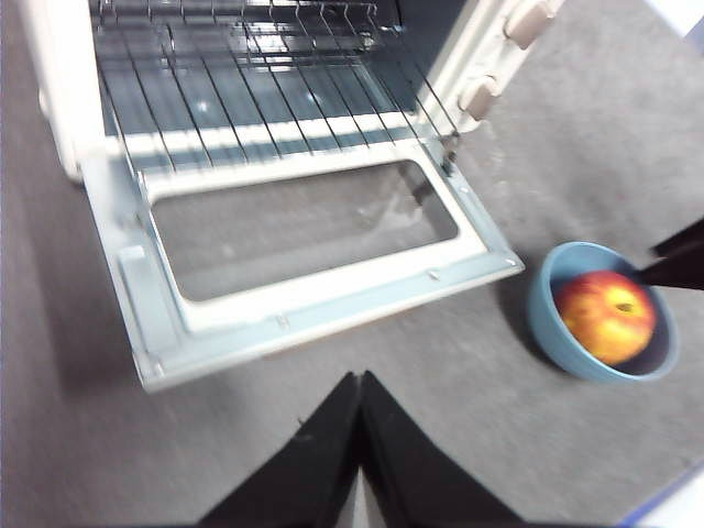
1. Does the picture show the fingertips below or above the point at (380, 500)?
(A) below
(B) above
B
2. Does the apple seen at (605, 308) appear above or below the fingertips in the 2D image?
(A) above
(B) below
A
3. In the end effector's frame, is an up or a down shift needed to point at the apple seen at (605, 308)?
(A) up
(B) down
B
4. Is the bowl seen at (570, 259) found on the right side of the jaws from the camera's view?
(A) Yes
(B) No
A
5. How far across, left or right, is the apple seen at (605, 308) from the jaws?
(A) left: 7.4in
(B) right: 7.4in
B
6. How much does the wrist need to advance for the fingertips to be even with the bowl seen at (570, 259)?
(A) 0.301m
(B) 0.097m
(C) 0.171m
A
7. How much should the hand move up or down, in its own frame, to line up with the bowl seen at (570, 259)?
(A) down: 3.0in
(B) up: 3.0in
A
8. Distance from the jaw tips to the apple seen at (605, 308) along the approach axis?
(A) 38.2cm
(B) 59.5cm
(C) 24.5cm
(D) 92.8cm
C
